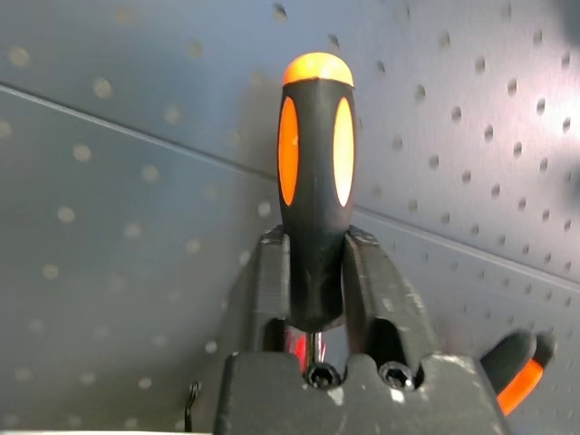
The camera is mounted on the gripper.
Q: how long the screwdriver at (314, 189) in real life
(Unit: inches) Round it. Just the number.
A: 3
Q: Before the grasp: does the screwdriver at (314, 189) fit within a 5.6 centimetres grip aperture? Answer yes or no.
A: yes
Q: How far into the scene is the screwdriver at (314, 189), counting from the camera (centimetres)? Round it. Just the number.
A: 11
